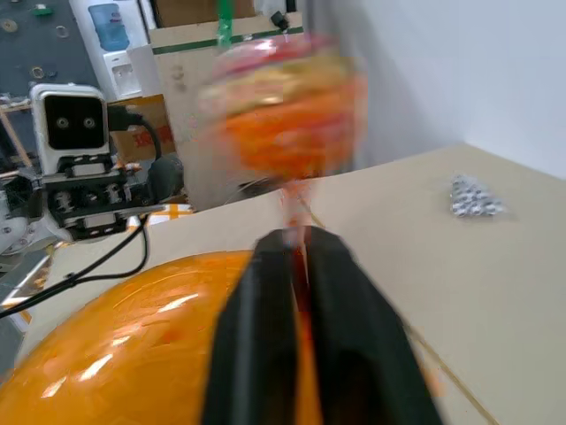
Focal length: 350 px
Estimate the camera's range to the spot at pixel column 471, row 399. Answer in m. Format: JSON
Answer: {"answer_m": 0.278}
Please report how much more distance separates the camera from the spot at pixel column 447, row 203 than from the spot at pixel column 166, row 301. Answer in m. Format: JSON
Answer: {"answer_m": 0.436}
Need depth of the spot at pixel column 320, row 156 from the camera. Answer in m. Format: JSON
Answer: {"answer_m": 0.105}
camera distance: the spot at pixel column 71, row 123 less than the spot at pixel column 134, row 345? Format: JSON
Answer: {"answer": false}
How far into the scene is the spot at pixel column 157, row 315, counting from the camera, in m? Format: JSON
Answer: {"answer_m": 0.101}
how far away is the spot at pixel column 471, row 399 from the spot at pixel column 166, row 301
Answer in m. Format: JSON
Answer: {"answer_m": 0.285}
